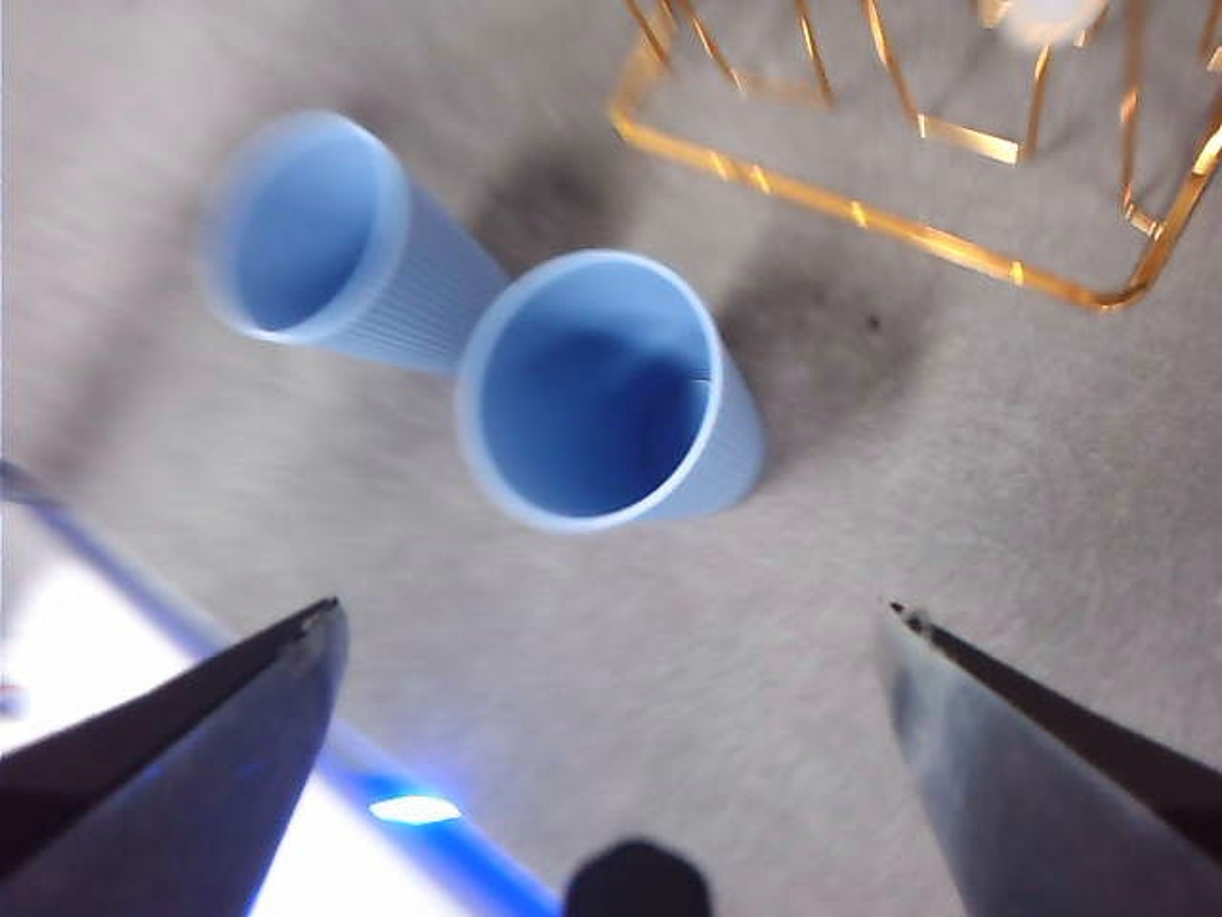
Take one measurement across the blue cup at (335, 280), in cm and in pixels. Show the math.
True span ~ 7.1 cm
Opposite edges: (299, 342), (403, 168)
Apparent span = sqrt((403 - 299)**2 + (342 - 168)**2) = 203 px
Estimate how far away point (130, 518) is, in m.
0.458
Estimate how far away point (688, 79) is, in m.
0.380
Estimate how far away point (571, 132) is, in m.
0.398
